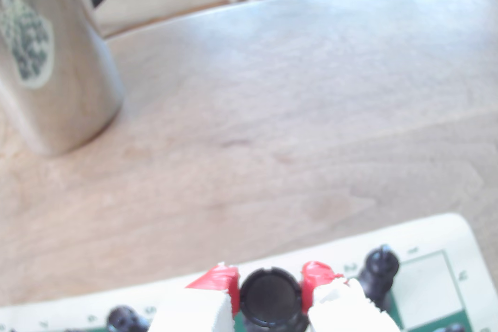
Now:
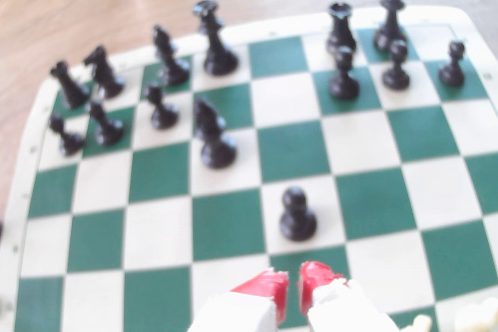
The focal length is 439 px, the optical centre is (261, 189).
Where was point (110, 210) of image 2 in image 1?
out of view
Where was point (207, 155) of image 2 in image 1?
out of view
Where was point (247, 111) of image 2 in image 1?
out of view
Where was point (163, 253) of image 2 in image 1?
out of view
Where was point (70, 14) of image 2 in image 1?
out of view
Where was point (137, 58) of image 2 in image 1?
[59, 315]
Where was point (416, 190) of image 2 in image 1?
out of view
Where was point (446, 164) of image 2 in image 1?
out of view
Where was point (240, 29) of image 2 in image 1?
[174, 284]
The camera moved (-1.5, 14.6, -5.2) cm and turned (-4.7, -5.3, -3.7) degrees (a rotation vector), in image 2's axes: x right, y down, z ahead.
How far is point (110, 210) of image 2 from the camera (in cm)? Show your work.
Match in image 1: out of view, so can't triangulate
Depth by eye: about 22.9 cm
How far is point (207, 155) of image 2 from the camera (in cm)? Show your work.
Match in image 1: out of view, so can't triangulate
Depth by eye: about 23.0 cm
